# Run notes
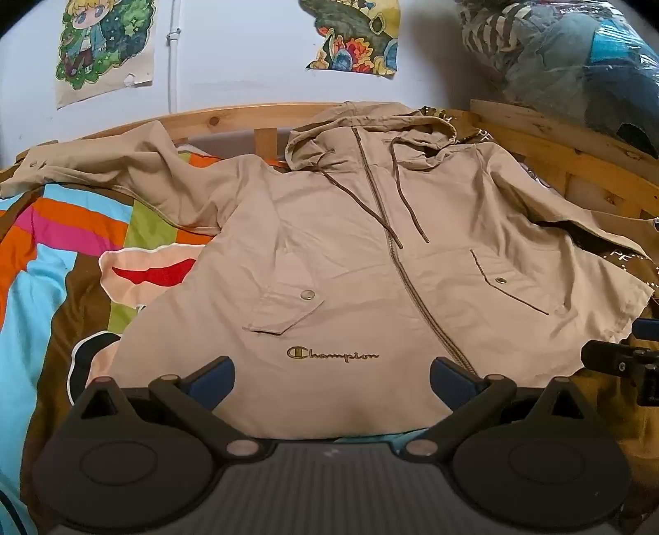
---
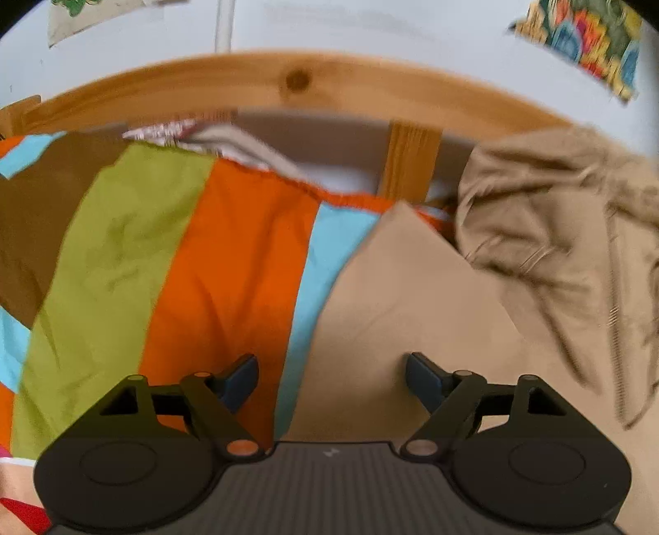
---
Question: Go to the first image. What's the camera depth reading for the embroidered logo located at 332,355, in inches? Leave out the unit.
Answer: 9.8

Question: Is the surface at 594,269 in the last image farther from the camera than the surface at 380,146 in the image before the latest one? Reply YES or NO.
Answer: NO.

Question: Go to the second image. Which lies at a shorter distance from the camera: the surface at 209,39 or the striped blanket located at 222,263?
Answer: striped blanket located at 222,263

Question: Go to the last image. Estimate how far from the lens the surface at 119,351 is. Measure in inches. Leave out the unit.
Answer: 5.3

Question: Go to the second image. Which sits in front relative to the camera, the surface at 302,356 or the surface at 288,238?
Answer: surface at 302,356

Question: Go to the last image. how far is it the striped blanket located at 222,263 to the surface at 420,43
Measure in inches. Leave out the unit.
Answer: 11.2

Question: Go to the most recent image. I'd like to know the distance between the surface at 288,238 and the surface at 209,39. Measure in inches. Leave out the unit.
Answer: 10.0

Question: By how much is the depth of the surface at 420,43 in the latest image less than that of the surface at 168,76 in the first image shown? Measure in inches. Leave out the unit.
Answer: 9.3

